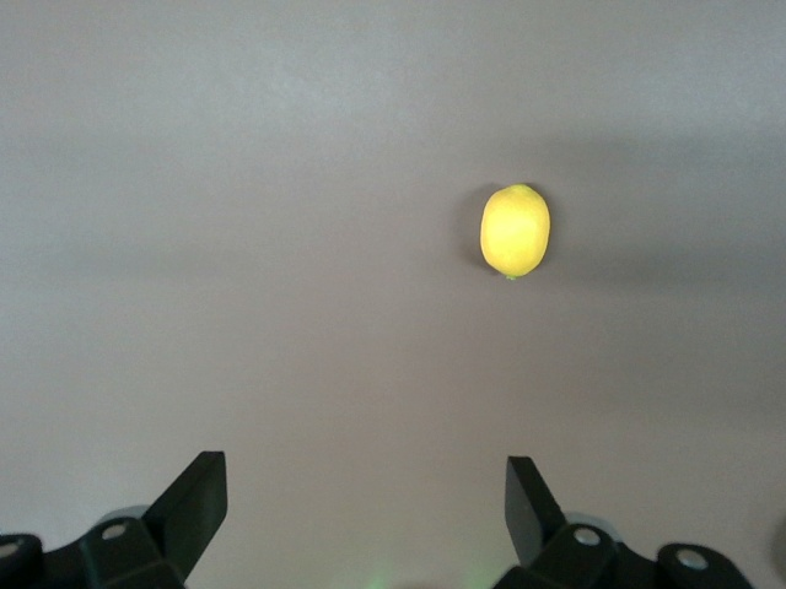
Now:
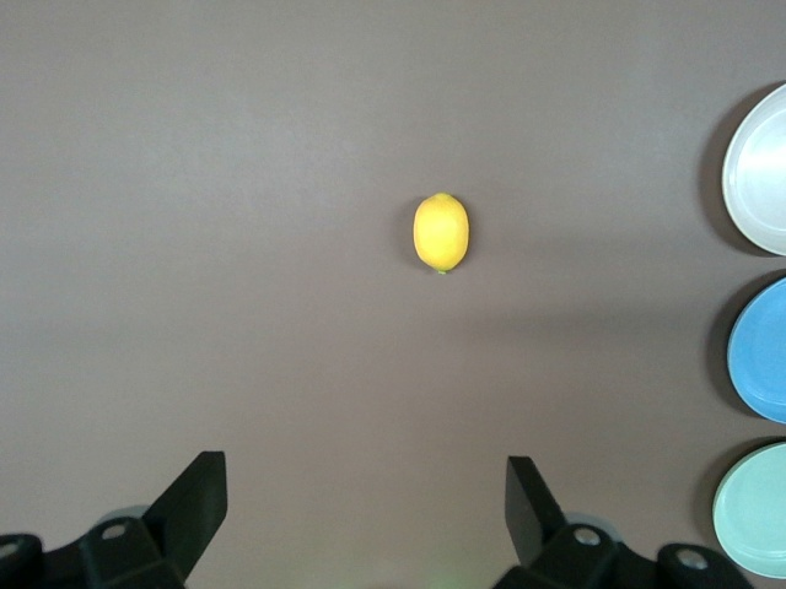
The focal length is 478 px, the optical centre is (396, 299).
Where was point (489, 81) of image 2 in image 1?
[595, 37]
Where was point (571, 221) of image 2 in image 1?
[678, 223]
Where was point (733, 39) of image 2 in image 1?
out of view
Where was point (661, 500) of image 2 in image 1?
[736, 535]
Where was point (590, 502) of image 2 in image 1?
[652, 529]
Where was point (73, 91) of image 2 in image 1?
[75, 38]
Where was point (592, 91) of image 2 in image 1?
[736, 52]
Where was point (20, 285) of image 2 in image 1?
[36, 263]
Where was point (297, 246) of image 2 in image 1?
[340, 235]
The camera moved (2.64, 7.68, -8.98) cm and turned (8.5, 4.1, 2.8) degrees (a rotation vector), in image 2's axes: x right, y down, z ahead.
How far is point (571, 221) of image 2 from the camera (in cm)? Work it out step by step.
Match in image 1: (678, 223)
Lens distortion: small
With the camera's turn undone = (678, 223) rotated by (-8.5, -4.1, -2.8) degrees = (628, 284)
Shift in y = 284 - 221 = 63 px
Pixels from centre = 284 - 299 = -15 px
Depth = (focal length * move down - pixels from centre * move ahead) / shift = (478 * 7.68 - (-15) * (-8.98)) / 63 = (3671.04 - 134.7) / 63 = 3536.34 / 63 = 56.1 cm
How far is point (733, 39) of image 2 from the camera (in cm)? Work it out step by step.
Match in image 1: out of view, so can't triangulate
Depth ≈ 52.1 cm
